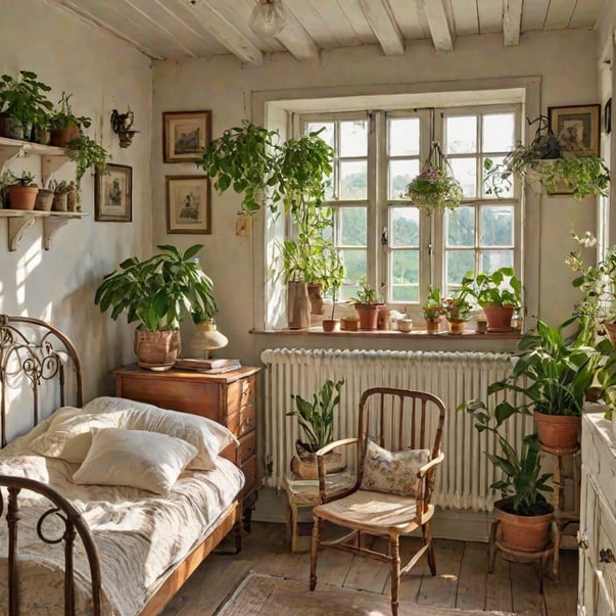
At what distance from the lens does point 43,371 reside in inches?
154

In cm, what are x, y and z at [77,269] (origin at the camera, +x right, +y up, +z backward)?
(-121, 20, -417)

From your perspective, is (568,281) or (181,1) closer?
(181,1)

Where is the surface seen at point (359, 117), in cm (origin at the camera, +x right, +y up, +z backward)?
(31, 116, -487)

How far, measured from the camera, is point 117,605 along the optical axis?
2596 millimetres

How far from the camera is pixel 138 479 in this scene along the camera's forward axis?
3.41 m

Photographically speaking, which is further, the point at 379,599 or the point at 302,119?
the point at 302,119

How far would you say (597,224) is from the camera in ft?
13.9

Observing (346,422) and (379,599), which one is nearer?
(379,599)

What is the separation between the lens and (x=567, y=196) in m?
4.30

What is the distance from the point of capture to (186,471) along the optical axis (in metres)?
3.78

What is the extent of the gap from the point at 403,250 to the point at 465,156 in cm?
66

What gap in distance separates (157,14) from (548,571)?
3.44 meters

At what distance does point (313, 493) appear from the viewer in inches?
166

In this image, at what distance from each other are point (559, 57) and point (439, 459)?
223 cm

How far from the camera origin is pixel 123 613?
261cm

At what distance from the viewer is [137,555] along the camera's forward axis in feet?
9.43

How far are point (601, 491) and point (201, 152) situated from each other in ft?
10.3

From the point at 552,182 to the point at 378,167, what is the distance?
111 cm

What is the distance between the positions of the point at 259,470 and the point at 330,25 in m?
2.56

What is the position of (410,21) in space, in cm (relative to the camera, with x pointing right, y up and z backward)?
(53, 148, -413)
